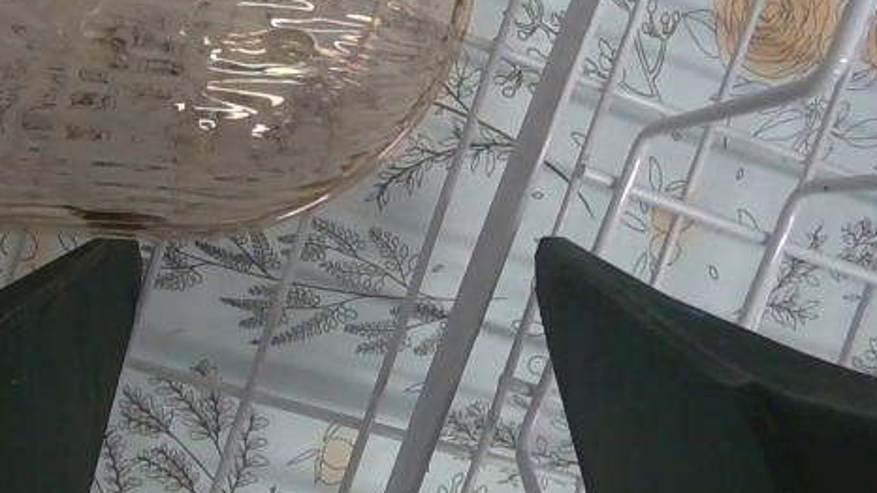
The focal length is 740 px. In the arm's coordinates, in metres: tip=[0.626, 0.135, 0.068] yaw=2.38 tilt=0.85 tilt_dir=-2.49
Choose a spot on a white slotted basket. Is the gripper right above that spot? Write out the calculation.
White slotted basket: at (761, 160)
Spot straight below the gripper: (308, 224)
Gap right in the picture ≈ 0.131 m
Gap up in the picture ≈ 0.016 m
Picture right, in the arm's axes = (cos(yaw), sin(yaw)) = (cos(2.38), sin(2.38)) = (-0.724, 0.690)
Picture up, in the arm's axes = (-sin(yaw), cos(yaw)) = (-0.690, -0.724)
Move = gap right × picture right + gap up × picture up = 0.131 × (-0.724, 0.690) + 0.016 × (-0.690, -0.724) = (-0.106, 0.079) m
New position = tip + move = (0.626, 0.135) + (-0.106, 0.079) = (0.520, 0.214) m
Distance to move = √((-0.106)² + 0.079²) = 0.132 m
Lined up (within 0.02 m)? 0.132 ≥ 0.02, so no
